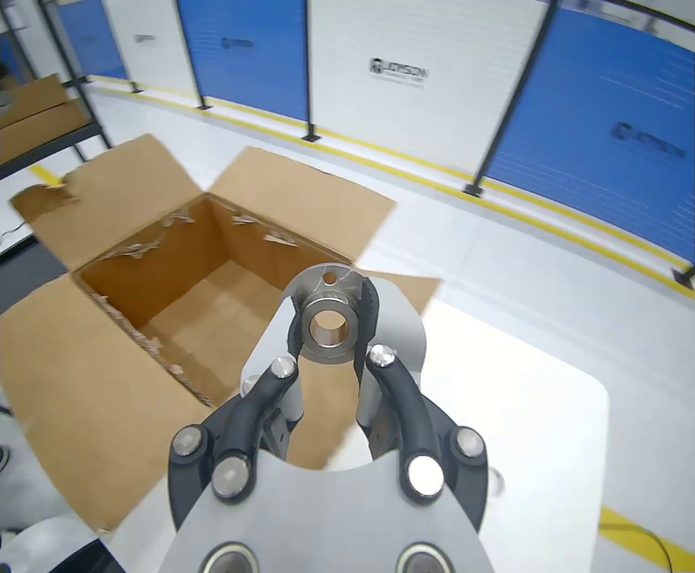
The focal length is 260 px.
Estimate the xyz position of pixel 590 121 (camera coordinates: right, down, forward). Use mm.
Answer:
(1365, -927, 1317)

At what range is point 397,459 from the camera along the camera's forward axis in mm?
62

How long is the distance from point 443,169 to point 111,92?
12.502ft

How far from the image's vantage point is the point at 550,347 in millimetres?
1141

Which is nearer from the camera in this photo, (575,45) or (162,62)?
(575,45)

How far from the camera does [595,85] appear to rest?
3.962 feet

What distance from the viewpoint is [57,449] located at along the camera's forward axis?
0.206 m

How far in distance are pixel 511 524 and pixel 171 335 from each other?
1.836 ft

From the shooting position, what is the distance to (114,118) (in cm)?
248.1

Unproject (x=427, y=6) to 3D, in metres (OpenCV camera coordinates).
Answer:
(0.490, -1.653, 1.387)

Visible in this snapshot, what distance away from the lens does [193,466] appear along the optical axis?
0.208 ft

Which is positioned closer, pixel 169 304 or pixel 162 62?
pixel 169 304

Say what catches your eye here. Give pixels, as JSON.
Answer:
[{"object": "metal ring", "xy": [312, 339]}]

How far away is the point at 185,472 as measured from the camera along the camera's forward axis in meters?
0.063

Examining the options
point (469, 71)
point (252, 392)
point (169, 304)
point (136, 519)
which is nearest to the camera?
point (252, 392)

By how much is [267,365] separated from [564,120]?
2084mm

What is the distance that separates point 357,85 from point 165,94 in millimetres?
2205

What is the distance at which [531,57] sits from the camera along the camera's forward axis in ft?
4.230
